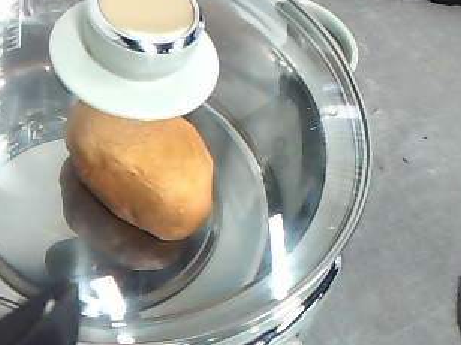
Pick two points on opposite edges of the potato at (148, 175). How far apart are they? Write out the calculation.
Actual size ≈ 7.7 cm
Opposite edges: (71, 164), (212, 185)
Apparent size = √((212 − 71)² + (185 − 164)²) = 143 px
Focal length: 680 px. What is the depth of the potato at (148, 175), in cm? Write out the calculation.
Distance = focal length × actual size ÷ apparent size = 680 × 7.7 ÷ 143 = 36.6 cm
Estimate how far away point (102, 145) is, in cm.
34.0
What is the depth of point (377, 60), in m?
0.605
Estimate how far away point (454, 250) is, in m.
0.501
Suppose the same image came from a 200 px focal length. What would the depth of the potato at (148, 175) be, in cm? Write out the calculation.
Distance = focal length × actual size ÷ apparent size = 200 × 7.7 ÷ 143 = 10.8 cm
